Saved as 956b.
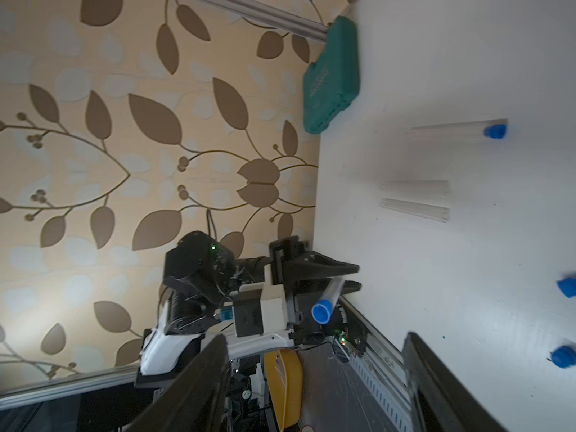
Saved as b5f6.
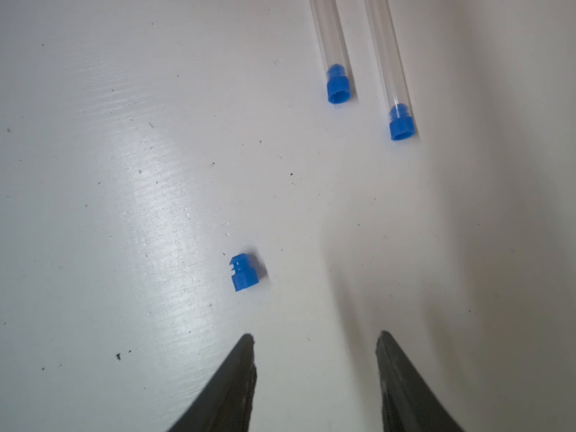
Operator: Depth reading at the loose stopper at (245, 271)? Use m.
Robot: Approximately 0.163 m.
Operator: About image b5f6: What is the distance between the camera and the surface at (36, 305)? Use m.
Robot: Maybe 0.178 m.
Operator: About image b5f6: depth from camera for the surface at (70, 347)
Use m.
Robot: Depth: 0.177 m.
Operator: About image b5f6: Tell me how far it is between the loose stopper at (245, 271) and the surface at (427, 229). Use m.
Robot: Just about 0.133 m.
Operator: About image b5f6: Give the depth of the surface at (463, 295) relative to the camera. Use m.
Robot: 0.169 m from the camera.
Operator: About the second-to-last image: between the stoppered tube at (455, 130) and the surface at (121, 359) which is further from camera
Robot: The surface at (121, 359) is further.
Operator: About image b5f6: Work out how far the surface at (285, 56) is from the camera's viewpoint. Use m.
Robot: Its depth is about 0.175 m.
